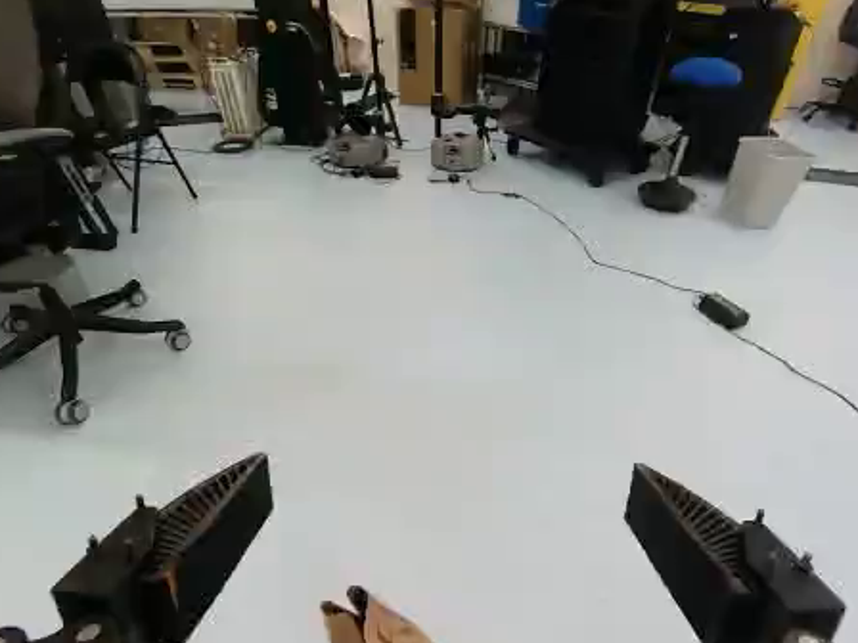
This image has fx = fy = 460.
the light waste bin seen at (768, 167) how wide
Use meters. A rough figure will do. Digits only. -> 0.3
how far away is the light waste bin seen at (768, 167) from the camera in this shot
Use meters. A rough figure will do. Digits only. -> 2.3
